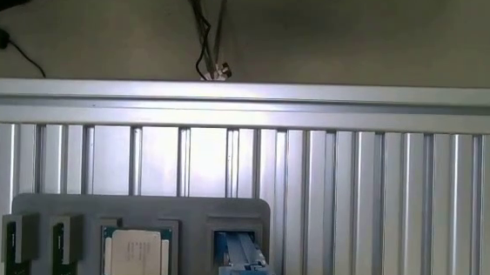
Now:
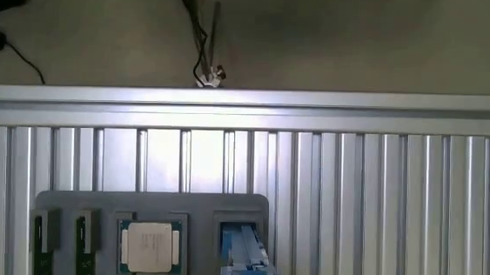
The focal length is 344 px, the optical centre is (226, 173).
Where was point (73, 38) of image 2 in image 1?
[76, 37]
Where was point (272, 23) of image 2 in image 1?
[280, 21]
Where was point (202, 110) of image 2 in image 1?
[202, 105]
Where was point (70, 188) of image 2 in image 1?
[57, 191]
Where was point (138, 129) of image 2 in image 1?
[132, 126]
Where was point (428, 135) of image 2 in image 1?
[456, 134]
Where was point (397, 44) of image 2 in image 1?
[409, 42]
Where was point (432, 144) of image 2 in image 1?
[461, 143]
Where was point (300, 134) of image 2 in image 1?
[312, 132]
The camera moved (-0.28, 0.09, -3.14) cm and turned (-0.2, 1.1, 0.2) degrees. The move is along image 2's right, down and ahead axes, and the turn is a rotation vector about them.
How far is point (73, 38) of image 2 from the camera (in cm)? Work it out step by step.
In image 1: (76, 37)
Lens distortion: small
With the camera's turn undone = (76, 37) rotated by (0.2, -1.1, -0.2) degrees = (67, 35)
Disparity in x = 67 − 73 = -6 px, too small to triangulate
Estimated depth ≈ 115.0 cm
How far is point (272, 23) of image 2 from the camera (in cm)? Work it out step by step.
In image 1: (280, 21)
Lens distortion: small
With the camera's turn undone = (280, 21) rotated by (0.2, -1.1, -0.2) degrees = (273, 20)
Disparity in y = 20 − 23 = -3 px, too small to triangulate
Estimated depth ≈ 116.2 cm
